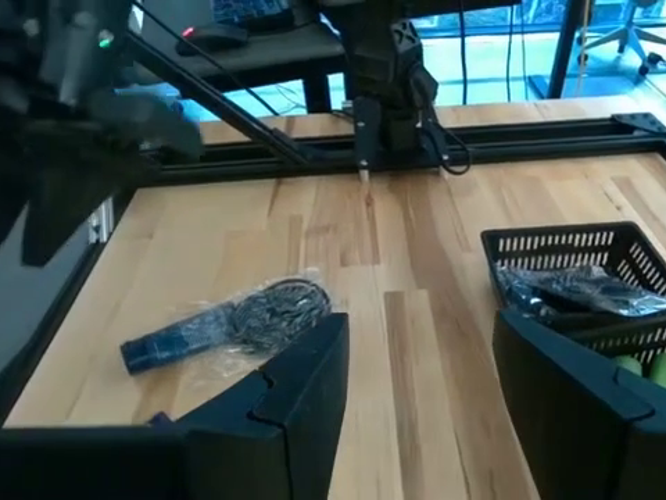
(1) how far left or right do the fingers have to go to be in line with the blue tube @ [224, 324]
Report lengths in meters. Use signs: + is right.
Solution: -0.162
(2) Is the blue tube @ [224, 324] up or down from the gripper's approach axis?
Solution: down
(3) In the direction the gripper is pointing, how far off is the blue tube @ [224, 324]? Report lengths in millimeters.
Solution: 269
